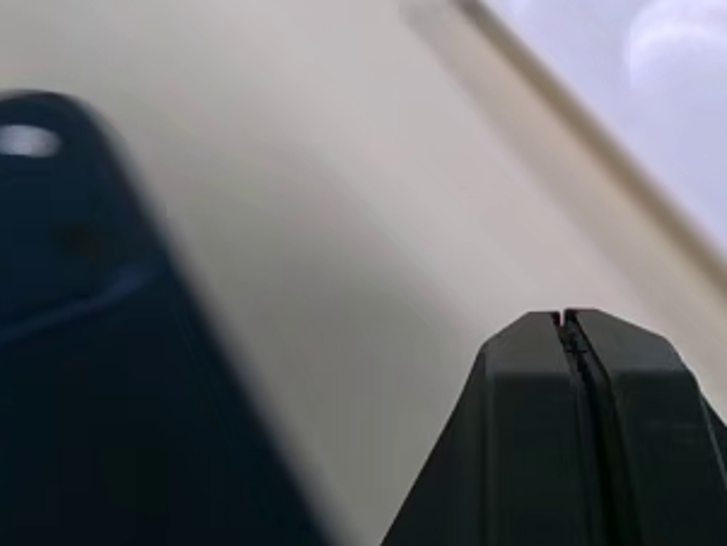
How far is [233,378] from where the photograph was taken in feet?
0.459

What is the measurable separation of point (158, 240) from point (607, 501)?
0.324 ft

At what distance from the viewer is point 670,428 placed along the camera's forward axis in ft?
0.224

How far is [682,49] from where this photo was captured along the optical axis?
0.682 feet

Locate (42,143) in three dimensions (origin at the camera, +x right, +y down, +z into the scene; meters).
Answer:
(-0.049, -0.020, 0.153)

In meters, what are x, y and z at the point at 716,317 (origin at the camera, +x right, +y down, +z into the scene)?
(0.067, 0.009, 0.174)

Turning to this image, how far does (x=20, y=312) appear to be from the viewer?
0.139m

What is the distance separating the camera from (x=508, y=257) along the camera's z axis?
171 millimetres

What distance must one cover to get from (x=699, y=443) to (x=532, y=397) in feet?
0.042

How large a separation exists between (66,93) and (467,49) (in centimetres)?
7.9

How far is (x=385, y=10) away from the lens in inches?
7.77

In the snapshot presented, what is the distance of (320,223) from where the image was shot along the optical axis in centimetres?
16.5

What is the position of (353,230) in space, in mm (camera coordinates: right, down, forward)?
(-1, -7, 166)

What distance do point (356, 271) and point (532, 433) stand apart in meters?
0.095

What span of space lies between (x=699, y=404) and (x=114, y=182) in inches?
4.16

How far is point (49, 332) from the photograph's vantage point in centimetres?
13.8

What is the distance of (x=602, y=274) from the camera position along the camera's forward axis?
17.4 cm
